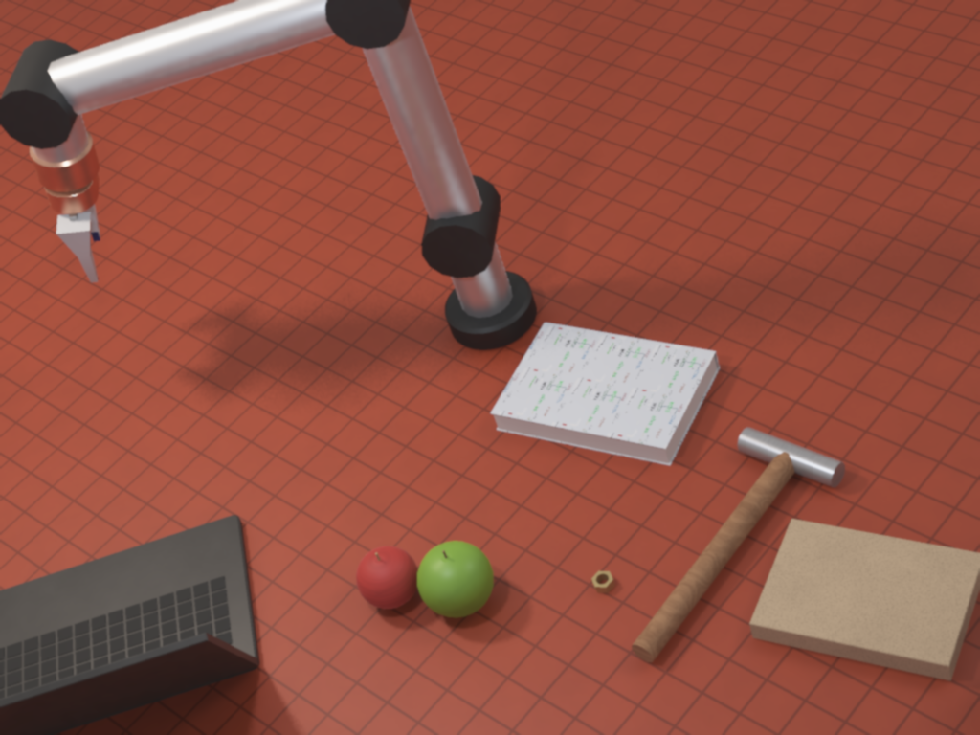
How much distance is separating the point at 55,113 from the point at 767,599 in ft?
2.877

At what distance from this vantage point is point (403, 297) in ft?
7.062

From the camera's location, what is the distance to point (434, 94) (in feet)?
6.031

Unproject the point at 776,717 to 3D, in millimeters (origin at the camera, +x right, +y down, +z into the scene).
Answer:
(260, 317, 1625)

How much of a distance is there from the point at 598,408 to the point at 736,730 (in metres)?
0.416

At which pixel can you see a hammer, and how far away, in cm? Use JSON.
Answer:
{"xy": [736, 529], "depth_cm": 175.5}

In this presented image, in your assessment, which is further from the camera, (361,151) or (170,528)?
(361,151)

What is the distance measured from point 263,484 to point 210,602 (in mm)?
170

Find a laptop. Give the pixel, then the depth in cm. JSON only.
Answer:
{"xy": [124, 625], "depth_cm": 188.2}

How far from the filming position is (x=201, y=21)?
5.910 feet

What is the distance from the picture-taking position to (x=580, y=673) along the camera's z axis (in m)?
1.712

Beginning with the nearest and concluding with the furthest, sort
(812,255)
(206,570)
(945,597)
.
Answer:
(945,597)
(206,570)
(812,255)

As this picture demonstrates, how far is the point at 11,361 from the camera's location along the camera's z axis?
2253 mm

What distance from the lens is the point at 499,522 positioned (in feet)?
6.131

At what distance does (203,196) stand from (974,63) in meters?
1.007

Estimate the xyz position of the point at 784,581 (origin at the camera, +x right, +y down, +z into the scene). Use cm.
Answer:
(27.9, 20.3, 169.7)

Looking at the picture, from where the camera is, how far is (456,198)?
1.919 m

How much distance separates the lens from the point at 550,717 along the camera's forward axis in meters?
1.685

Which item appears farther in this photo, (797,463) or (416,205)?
(416,205)
